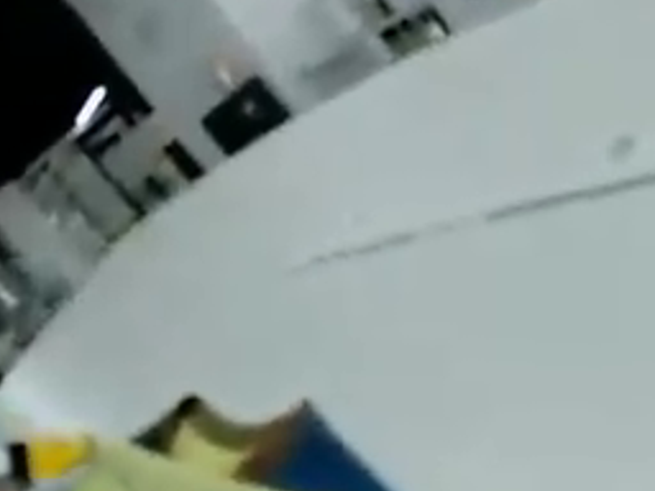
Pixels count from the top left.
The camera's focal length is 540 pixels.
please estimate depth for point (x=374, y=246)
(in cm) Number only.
35.5
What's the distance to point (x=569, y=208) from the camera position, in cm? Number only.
24.6
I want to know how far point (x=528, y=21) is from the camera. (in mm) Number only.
663
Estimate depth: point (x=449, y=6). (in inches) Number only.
83.4
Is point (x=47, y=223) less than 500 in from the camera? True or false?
True.
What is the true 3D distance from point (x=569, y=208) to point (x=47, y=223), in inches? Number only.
263.4
